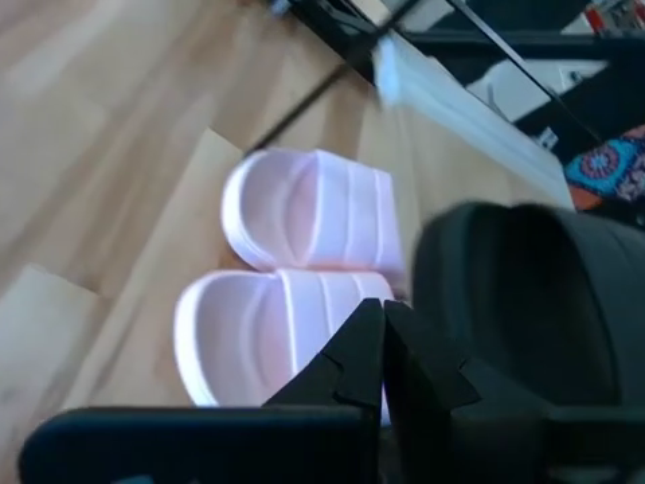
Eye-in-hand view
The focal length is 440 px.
Prompt: Which is the closer of the two, the spot at 51,385 or the spot at 278,284?
Response: Pretty sure it's the spot at 51,385.

Prompt: More than 510 mm between the camera and the spot at 473,172? True or false?
Response: False.

Prompt: Give me the range from the camera to the spot at 106,299. Roughly is fine.
Response: 228 mm.

Prompt: Find the difference in distance from the camera, the spot at 188,30 versus the spot at 251,207. Roughly is fine.
Response: Just about 57 mm.

Prompt: What's the distance from my viewpoint to the spot at 555,75? Roughly is fine.
Response: Its depth is about 446 mm.

Prompt: Let me check the distance from the spot at 251,207 to the spot at 106,299. Roughly is fine.
Response: Straight line: 99 mm.

Prompt: how far is the spot at 188,30 from the spot at 278,284 in real life
Roughly is fine.
Response: Roughly 220 mm in a straight line.

